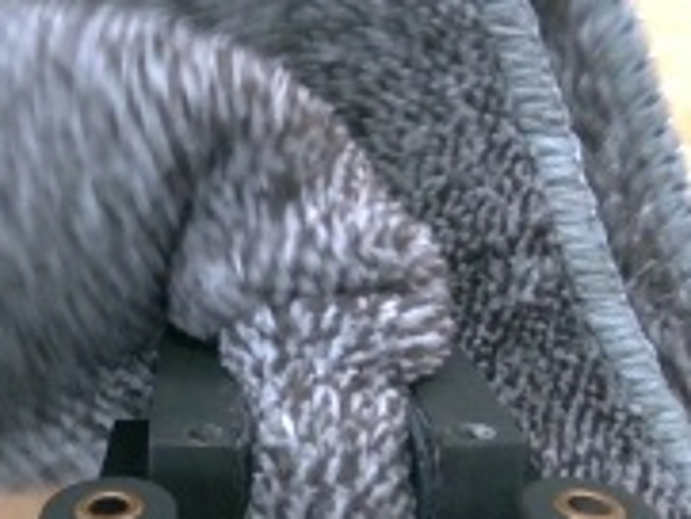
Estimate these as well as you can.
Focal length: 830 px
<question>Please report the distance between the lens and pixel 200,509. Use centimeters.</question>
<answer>7.3 centimeters</answer>
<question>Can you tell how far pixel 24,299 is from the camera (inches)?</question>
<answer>3.4 inches</answer>
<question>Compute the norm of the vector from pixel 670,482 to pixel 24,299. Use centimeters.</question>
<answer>7.3 centimeters</answer>
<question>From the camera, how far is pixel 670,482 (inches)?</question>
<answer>3.7 inches</answer>
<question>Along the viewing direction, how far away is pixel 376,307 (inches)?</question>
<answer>3.4 inches</answer>
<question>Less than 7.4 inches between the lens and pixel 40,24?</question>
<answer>Yes</answer>
